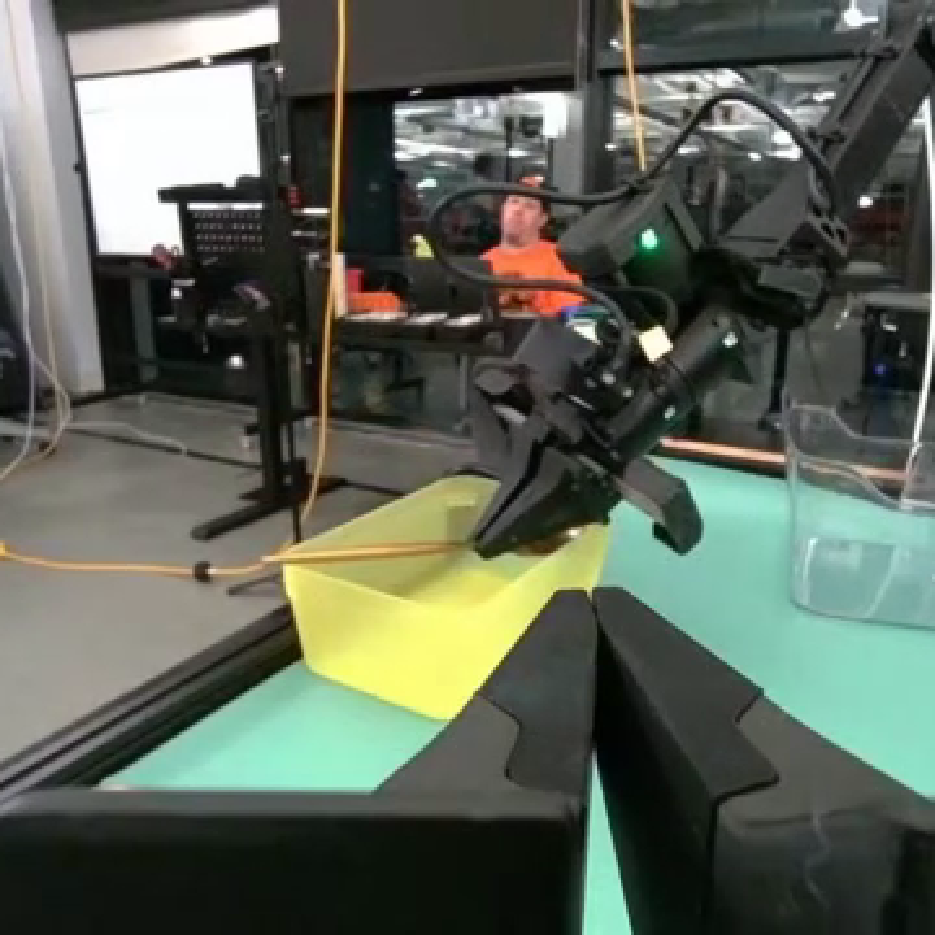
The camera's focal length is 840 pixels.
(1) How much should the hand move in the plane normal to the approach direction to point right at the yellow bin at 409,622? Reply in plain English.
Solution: Aligning the claw with the yellow bin at 409,622 in the tool frame takes 0.059 metres left and 0.152 metres down.
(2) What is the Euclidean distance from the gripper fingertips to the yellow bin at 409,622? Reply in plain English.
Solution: The gap between the jaw tips and the yellow bin at 409,622 is about 0.313 metres.
